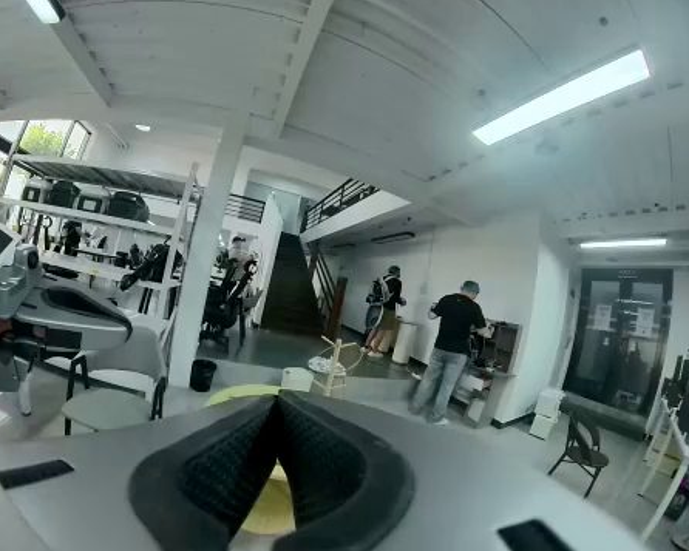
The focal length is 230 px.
- Tell me the distance between the camera and the point at <410, 235>.
1: 92 cm 2: 908 cm 3: 198 cm 4: 424 cm
- 4
- Relative to the camera, is the point at <193, 383> farther off than the point at <104, 391>?
1: No 2: Yes
- 2
- What's the depth to the point at <380, 340>?
1: 415 cm 2: 770 cm
- 1
- More than 120 cm between the camera and the point at <349, 164>?
1: No 2: Yes
- 2
- Tell me how far into the scene the point at <419, 213> sits, measured from the camera.
1: 407 cm 2: 573 cm 3: 290 cm 4: 806 cm
- 1
- Distance of the point at <227, 334> from the lens?
1: 169 cm 2: 95 cm 3: 300 cm
- 3
